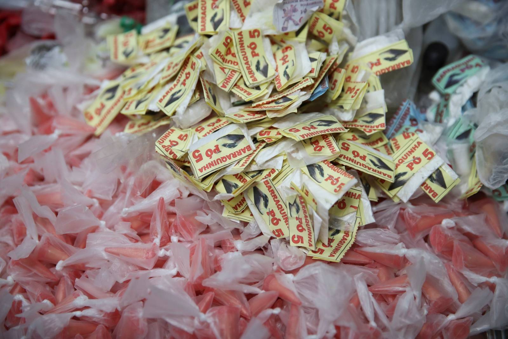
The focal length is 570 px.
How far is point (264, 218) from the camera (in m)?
0.348
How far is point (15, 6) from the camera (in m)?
0.495
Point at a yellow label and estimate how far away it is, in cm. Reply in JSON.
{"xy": [314, 128], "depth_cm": 34.3}
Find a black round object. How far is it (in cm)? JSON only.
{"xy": [435, 56], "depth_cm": 41.7}
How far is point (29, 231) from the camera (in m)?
0.357
